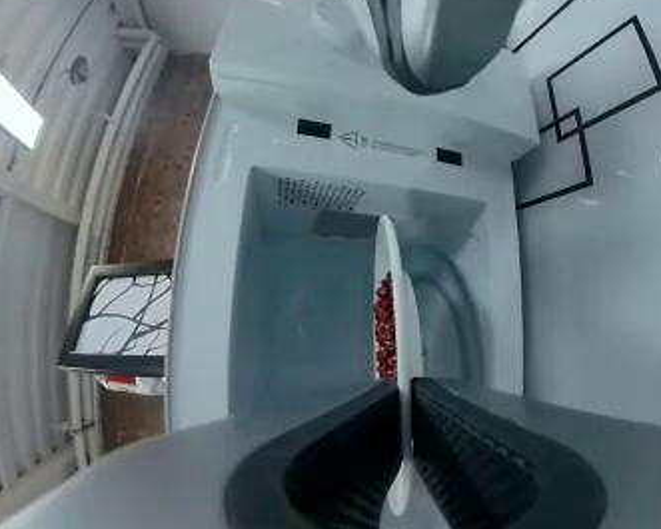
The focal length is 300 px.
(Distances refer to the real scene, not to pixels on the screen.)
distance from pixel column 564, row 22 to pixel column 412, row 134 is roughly 18.0cm
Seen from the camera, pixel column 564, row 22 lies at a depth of 15.9cm.
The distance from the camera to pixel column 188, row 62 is 268.9cm.
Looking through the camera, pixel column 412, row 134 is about 20.5cm away.
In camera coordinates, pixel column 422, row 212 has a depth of 24.4cm.
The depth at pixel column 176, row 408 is 16.7cm.
